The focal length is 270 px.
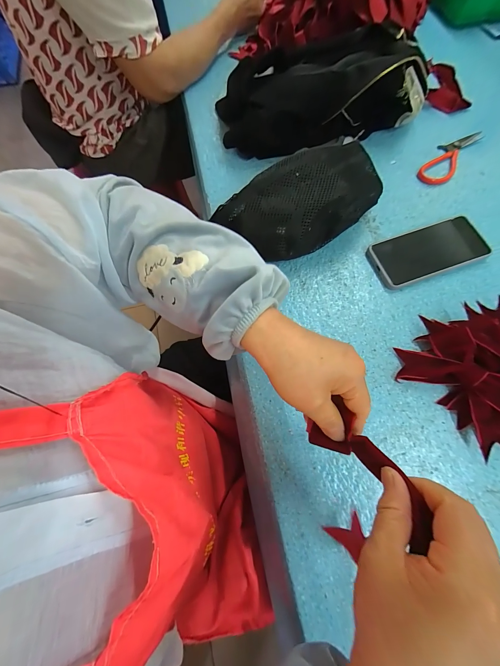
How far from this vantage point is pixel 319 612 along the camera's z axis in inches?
10.46

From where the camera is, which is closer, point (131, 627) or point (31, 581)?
point (31, 581)

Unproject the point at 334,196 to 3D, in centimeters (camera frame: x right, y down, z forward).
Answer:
(10.4, -16.9, 33.3)

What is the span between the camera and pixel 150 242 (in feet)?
0.775

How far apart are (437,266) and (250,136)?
358mm

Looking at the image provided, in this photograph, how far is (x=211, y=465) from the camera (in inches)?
14.96

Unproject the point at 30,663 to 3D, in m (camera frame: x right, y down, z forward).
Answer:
(-0.114, 0.172, 0.140)

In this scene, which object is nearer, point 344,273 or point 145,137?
point 344,273

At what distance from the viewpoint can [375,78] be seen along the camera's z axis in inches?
15.58

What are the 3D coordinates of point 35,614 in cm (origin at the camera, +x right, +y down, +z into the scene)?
(-11.8, 15.4, 14.7)

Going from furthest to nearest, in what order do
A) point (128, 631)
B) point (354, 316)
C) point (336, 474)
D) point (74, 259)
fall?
point (354, 316) > point (336, 474) > point (74, 259) > point (128, 631)

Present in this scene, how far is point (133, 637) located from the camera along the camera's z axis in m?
0.174

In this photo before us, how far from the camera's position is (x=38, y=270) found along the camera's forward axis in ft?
0.661

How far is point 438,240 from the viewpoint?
39.3 cm

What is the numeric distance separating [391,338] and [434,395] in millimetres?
85

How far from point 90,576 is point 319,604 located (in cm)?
22.8

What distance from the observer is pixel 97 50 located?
452 mm

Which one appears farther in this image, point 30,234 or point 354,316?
point 354,316

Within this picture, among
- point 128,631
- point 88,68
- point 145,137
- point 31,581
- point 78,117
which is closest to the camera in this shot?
point 31,581

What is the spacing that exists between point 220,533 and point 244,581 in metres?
0.058

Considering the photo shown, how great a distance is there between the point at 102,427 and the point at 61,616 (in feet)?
0.342

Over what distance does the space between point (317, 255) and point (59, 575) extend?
422 mm

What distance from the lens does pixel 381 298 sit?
14.95 inches
